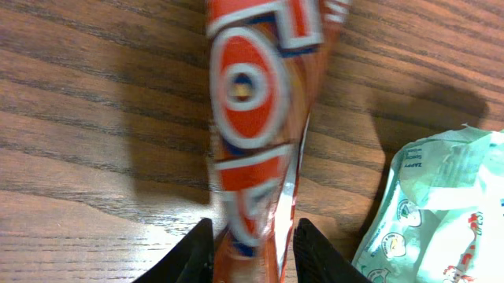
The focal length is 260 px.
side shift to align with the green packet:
3 inches right
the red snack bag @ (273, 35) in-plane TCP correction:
0 inches right, 3 inches up
